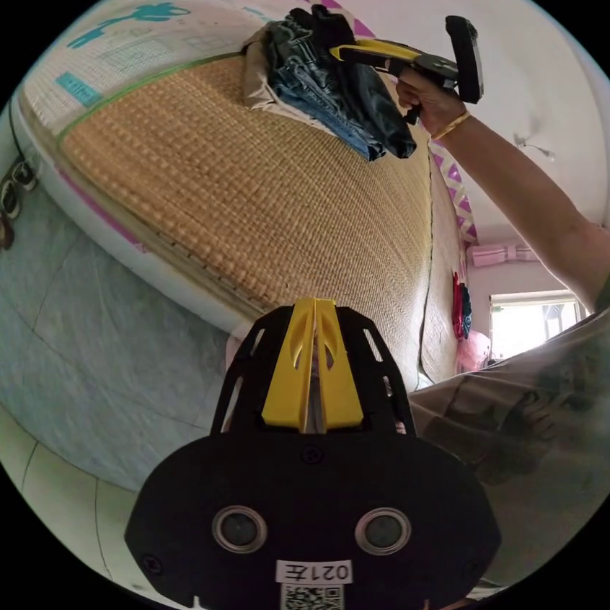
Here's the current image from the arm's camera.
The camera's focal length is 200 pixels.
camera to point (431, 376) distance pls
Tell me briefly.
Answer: In this image, the depth of point (431, 376) is roughly 96.5 cm.
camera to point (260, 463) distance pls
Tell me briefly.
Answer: In this image, the depth of point (260, 463) is roughly 4.6 cm.
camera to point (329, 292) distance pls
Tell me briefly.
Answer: In this image, the depth of point (329, 292) is roughly 42.8 cm.
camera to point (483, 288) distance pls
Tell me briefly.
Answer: In this image, the depth of point (483, 288) is roughly 193.9 cm.
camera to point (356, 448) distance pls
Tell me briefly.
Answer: In this image, the depth of point (356, 448) is roughly 4.9 cm.
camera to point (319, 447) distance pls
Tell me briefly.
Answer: In this image, the depth of point (319, 447) is roughly 5.0 cm.
